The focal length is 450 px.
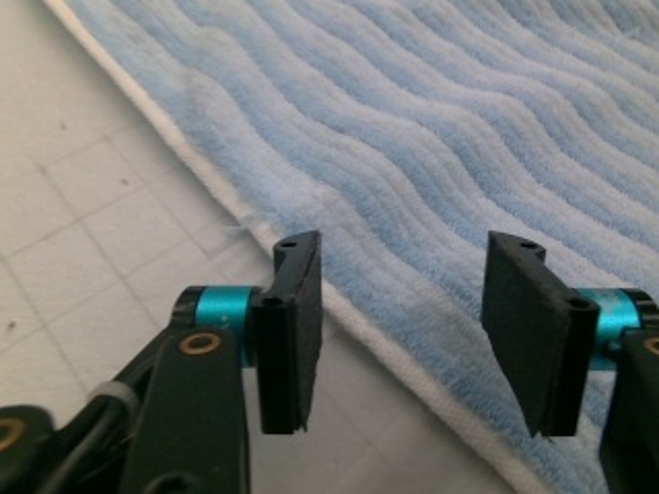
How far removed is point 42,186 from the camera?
134mm

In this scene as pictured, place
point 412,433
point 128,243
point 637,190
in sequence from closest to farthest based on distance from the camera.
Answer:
point 412,433 → point 128,243 → point 637,190

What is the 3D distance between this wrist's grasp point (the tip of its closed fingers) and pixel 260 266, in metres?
0.037

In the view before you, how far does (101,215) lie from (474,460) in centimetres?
11.6

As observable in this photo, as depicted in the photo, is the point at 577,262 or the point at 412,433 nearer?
the point at 412,433

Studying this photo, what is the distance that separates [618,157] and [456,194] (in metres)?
0.067

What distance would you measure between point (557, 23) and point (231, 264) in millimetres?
186

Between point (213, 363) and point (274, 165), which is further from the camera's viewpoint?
point (274, 165)

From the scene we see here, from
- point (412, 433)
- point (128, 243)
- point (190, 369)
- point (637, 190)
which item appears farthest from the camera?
point (637, 190)

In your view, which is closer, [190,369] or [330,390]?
[190,369]

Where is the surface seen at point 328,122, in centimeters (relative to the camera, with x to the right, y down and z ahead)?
(0.0, -4.3, 15.4)

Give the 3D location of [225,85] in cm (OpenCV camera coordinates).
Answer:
(-3.7, -5.7, 16.1)

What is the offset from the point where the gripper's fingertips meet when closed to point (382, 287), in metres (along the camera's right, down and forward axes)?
(-0.003, 0.003, 0.009)

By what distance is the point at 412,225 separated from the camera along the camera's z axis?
0.132 m

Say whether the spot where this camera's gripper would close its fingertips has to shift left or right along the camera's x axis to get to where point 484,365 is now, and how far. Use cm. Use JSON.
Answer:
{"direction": "right", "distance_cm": 2.2}

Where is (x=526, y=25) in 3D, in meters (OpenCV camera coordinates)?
(0.089, -0.101, 0.196)

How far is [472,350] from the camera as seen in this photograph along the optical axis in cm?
11.2

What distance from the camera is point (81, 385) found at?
104 millimetres

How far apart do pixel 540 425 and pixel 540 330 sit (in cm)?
1.6

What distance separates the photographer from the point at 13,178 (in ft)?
0.441

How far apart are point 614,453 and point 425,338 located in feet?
0.173

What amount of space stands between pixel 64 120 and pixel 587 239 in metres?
0.169

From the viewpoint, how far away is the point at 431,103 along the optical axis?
16.3cm

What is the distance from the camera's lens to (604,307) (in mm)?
74

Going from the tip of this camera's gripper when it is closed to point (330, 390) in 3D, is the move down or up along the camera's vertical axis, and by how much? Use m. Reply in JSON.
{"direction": "down", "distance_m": 0.026}

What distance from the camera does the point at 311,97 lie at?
0.160 meters

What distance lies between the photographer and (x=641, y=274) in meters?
0.127
